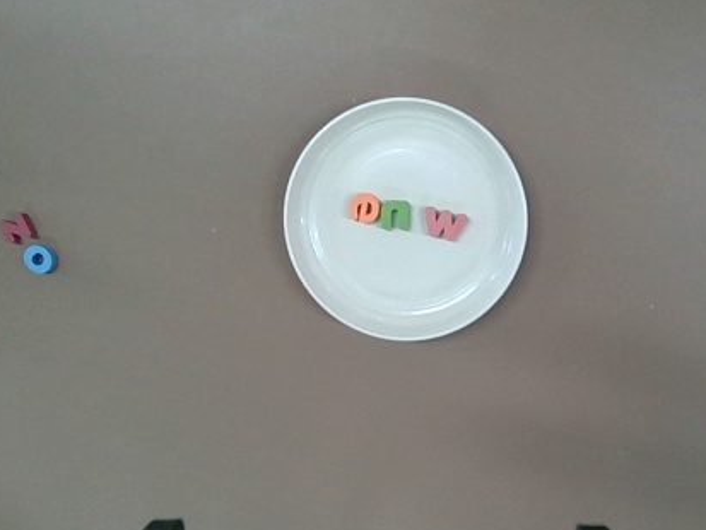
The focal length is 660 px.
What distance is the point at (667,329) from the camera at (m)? 0.548 m
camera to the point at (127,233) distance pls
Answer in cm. 60.5 cm
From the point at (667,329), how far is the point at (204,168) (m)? 0.423 m
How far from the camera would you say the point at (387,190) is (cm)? 55.8 cm
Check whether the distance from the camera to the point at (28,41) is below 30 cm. nope
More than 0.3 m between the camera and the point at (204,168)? yep
